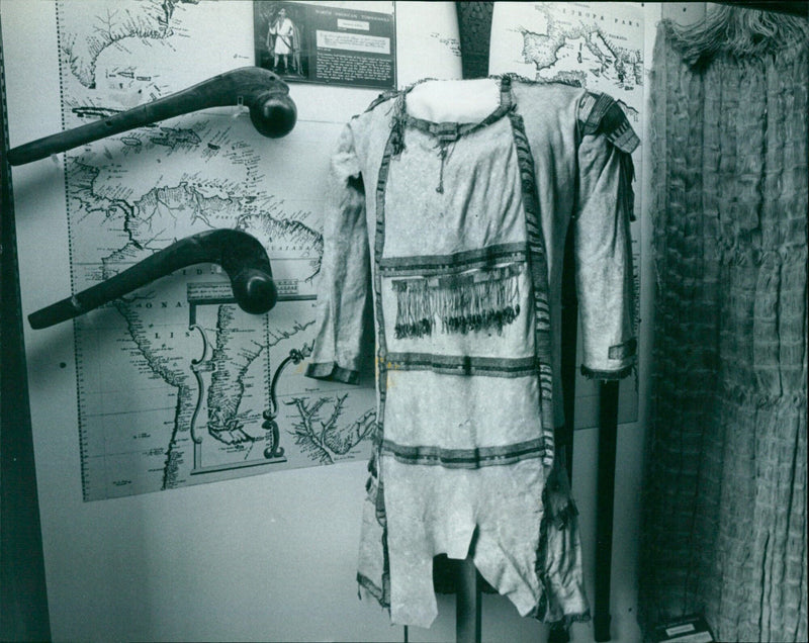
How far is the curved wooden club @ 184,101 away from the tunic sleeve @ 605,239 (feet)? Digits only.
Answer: 2.9
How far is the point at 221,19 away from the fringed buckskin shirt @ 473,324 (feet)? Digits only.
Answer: 2.6
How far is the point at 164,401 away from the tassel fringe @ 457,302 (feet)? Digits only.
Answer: 2.1
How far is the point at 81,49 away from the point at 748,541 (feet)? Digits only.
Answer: 5.9
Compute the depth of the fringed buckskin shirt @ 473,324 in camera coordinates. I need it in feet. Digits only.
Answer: 5.6
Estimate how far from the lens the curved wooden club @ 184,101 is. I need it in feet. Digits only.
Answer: 5.8
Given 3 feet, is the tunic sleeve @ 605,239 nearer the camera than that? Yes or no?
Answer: no
